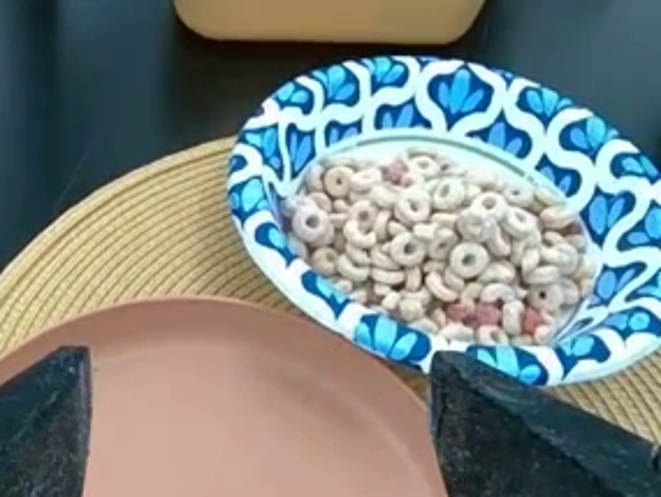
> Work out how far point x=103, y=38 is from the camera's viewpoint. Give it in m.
0.433 m
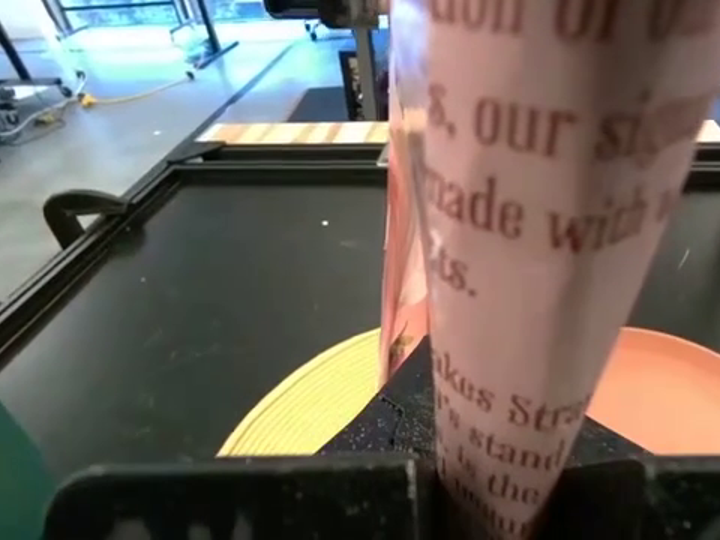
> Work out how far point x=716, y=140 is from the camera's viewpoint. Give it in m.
0.564 m
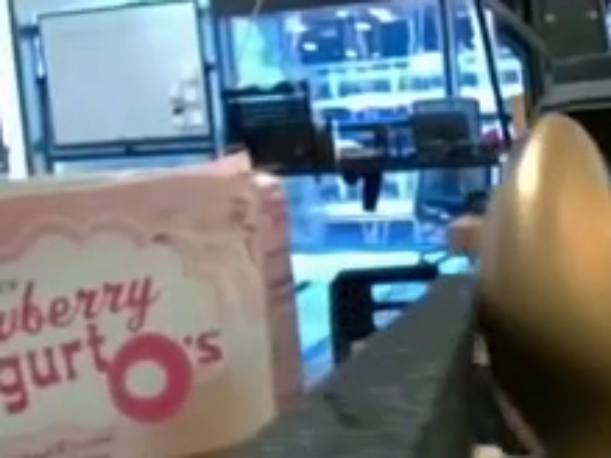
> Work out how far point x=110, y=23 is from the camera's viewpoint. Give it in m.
5.451 m
